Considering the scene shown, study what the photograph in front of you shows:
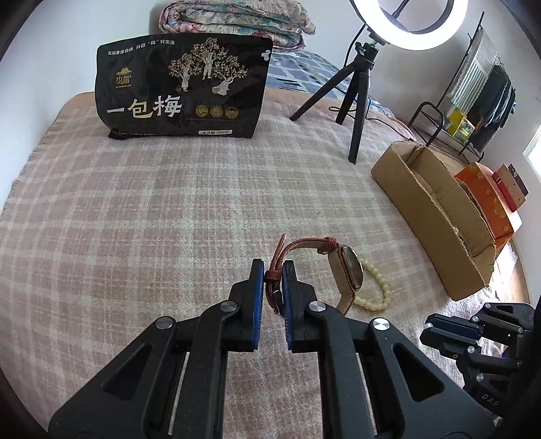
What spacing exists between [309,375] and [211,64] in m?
0.334

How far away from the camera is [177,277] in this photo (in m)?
0.155

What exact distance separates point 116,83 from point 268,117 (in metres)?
0.255

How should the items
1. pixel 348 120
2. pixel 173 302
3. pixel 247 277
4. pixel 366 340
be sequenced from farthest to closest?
pixel 348 120 > pixel 247 277 > pixel 173 302 > pixel 366 340

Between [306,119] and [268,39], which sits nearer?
[268,39]

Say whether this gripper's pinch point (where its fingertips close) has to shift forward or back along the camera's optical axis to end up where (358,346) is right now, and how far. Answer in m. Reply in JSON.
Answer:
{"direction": "back", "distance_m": 0.068}

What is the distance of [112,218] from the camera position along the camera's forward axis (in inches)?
6.51

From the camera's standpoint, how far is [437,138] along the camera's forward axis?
1.759 metres

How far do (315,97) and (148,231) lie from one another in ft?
1.073

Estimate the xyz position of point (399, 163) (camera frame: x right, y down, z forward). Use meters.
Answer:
(0.178, -0.069, 0.245)

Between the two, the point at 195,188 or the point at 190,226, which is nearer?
the point at 190,226

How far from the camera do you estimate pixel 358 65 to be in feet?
0.787

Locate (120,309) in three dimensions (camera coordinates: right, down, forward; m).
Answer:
(-0.124, 0.079, 0.124)

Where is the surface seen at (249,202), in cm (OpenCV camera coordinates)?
(-2.3, -1.1, 21.9)

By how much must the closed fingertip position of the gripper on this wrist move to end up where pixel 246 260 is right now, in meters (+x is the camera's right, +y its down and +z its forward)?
(-0.022, 0.008, 0.050)

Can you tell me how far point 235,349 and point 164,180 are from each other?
0.199 m

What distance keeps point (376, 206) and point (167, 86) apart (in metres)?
0.320

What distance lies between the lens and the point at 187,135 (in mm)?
262

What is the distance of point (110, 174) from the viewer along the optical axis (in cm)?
19.4

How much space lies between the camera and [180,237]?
17.7 cm

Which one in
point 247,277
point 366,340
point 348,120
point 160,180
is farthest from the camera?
point 348,120

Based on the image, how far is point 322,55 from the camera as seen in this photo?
1230 mm

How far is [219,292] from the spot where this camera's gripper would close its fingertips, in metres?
0.058

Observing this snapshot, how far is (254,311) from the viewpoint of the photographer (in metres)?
0.076

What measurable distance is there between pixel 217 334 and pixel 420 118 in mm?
2505

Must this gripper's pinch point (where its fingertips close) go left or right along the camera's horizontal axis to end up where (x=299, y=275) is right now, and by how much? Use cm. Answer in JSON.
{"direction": "right", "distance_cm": 2.6}

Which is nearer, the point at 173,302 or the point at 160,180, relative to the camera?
the point at 173,302
